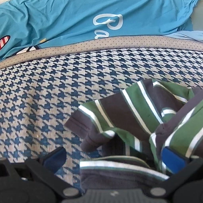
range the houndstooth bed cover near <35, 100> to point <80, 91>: 8.6 centimeters.
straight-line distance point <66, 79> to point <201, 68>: 32.1 centimeters.
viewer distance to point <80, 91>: 26.4 centimeters.
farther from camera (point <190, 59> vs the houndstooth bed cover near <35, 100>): Point <190, 59>.
